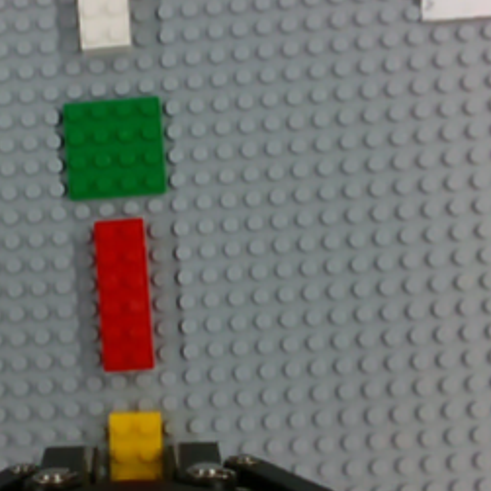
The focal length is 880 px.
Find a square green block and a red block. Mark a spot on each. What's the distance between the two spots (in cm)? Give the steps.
Square green block: at (114, 130), depth ≈ 28.5 cm
Red block: at (122, 278), depth ≈ 27.7 cm
Offset in the image plane ≈ 4.8 cm
Depth offset = 28.5 − 27.7 = 0.8 cm
Distance = √(offset in the image plane² + depth offset²) = √(4.8² + 0.8²) = 4.9 cm
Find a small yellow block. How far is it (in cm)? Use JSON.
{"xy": [135, 427], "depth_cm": 27.6}
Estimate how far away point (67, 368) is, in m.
0.28
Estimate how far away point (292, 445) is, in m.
0.28
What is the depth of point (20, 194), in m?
0.29
